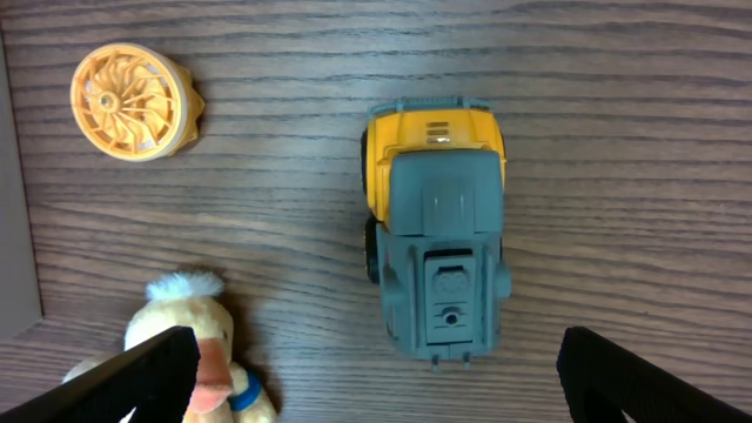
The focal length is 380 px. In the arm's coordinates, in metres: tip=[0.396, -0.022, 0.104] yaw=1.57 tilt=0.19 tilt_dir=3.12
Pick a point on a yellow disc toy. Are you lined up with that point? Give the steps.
Yellow disc toy: pixel (136, 103)
Spot straight below the gripper: (372, 256)
Error right in the picture ~ -0.106 m
Error up in the picture ~ 0.063 m
Picture right, in the arm's axes = (cos(yaw), sin(yaw)) = (cos(1.57), sin(1.57)) = (0.001, 1.000)
Picture up, in the arm's axes = (-sin(yaw), cos(yaw)) = (-1.000, 0.001)
Move = error right * picture right + error up * picture up = -0.106 * (0.001, 1.000) + 0.063 * (-1.000, 0.001) = (-0.063, -0.106) m
Target = tip + move = (0.396, -0.022) + (-0.063, -0.106) = (0.333, -0.128) m
Distance to move = sqrt((-0.063)**2 + (-0.106)**2) = 0.123 m
Lined up (within 0.02 m)? 0.123 >= 0.02, so no
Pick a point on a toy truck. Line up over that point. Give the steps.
Toy truck: pixel (431, 141)
Spot straight below the gripper: (372, 256)
Error right in the picture ~ 0.023 m
Error up in the picture ~ 0.048 m
Picture right, in the arm's axes = (cos(yaw), sin(yaw)) = (cos(1.57), sin(1.57)) = (0.001, 1.000)
Picture up, in the arm's axes = (-sin(yaw), cos(yaw)) = (-1.000, 0.001)
Move = error right * picture right + error up * picture up = 0.023 * (0.001, 1.000) + 0.048 * (-1.000, 0.001) = (-0.048, 0.023) m
Target = tip + move = (0.396, -0.022) + (-0.048, 0.023) = (0.348, 0.001) m
Distance to move = sqrt((-0.048)**2 + 0.023**2) = 0.053 m
Lined up already (within 0.02 m)? 0.053 >= 0.02, so no
